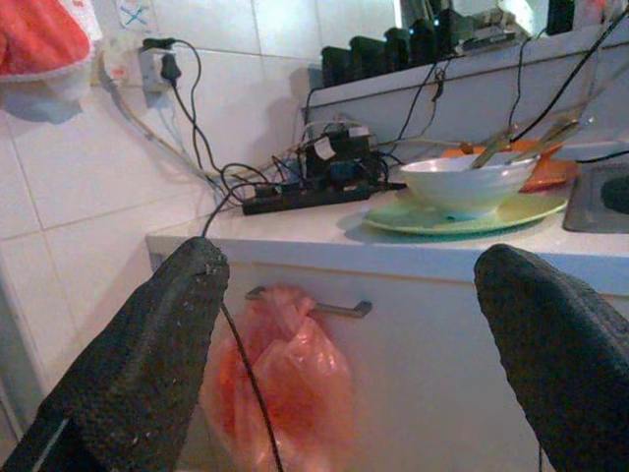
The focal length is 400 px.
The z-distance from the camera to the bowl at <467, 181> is 17 inches.
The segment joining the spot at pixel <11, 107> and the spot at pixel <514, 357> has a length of 27 inches.
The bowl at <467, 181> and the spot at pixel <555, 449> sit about 15 inches from each other.
